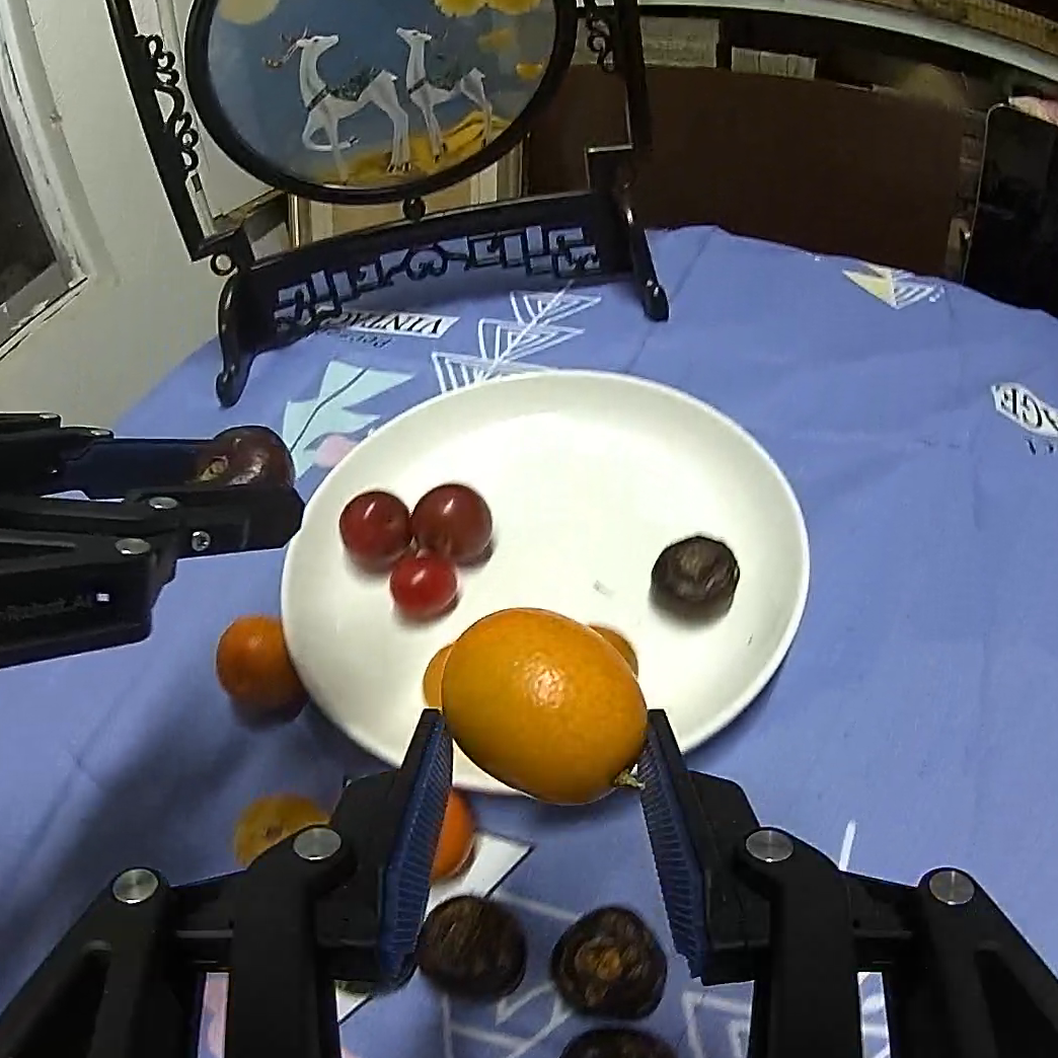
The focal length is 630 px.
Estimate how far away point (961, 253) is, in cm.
83.8
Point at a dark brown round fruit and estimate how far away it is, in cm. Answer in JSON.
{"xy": [606, 966], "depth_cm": 18.3}
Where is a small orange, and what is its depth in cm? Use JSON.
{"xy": [460, 833], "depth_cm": 21.6}
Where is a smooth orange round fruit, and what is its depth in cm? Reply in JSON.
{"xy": [544, 709], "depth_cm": 10.1}
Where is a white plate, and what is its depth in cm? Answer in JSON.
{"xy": [595, 471], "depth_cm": 35.4}
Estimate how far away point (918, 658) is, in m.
0.259
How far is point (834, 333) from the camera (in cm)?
44.2
